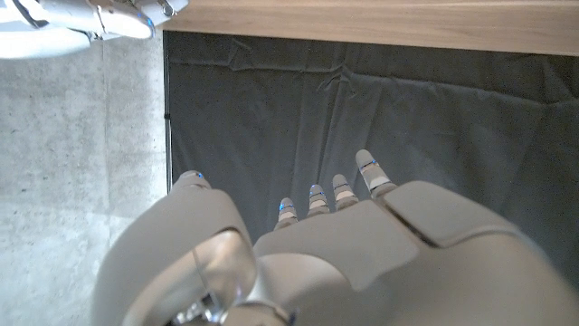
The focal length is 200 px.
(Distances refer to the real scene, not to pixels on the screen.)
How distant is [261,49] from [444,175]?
1.915 feet

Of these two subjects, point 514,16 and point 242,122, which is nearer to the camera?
point 514,16

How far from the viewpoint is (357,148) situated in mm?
527

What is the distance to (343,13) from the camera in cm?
38.0

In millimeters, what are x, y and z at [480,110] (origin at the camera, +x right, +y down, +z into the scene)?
(397, -107, 409)

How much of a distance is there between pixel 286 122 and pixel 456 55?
414mm

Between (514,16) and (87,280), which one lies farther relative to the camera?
(87,280)

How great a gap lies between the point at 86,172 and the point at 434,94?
1.14 meters

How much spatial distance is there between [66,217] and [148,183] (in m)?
0.30

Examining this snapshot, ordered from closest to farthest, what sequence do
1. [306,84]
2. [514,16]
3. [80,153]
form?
1. [514,16]
2. [306,84]
3. [80,153]

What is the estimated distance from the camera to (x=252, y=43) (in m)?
0.64

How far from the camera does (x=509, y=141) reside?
0.39 meters

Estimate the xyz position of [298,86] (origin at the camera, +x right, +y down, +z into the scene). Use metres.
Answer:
(0.037, -0.219, 0.585)

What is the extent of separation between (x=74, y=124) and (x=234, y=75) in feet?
1.91

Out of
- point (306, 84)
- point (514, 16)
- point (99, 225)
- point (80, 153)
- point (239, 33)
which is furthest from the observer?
point (99, 225)

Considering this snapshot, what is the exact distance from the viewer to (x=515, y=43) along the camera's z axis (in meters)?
0.35

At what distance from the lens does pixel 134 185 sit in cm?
93.2

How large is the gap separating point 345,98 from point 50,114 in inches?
36.19

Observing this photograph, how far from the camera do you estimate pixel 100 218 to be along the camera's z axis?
0.85m

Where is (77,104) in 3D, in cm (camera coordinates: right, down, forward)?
(-71.8, -20.2, 69.6)

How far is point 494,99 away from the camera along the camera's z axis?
39.9 centimetres

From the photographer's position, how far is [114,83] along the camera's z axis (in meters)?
0.77

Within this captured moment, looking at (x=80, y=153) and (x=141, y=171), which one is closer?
(x=80, y=153)
